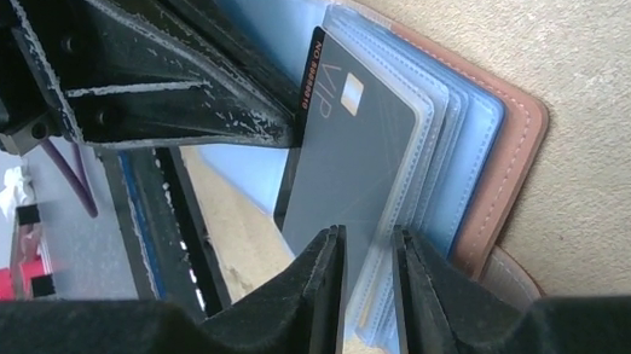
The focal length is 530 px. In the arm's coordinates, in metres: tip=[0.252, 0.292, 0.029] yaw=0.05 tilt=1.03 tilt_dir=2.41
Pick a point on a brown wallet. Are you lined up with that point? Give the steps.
Brown wallet: pixel (480, 259)
Spot straight below the gripper: (424, 236)
Error right in the image ≈ 0.025 m
Error up in the image ≈ 0.000 m
Image right, in the arm's axes = (cos(yaw), sin(yaw)) = (cos(0.05), sin(0.05)) = (0.999, 0.050)
Image up, in the arm's axes = (-sin(yaw), cos(yaw)) = (-0.050, 0.999)
Move = error right * image right + error up * image up = 0.025 * (0.999, 0.050) + 0.000 * (-0.050, 0.999) = (0.025, 0.001) m
Goal = tip + move = (0.252, 0.292) + (0.025, 0.001) = (0.277, 0.293) m
Distance to move = sqrt(0.025^2 + 0.001^2) = 0.025 m
Lined up (within 0.02 m)? 0.025 >= 0.02, so no
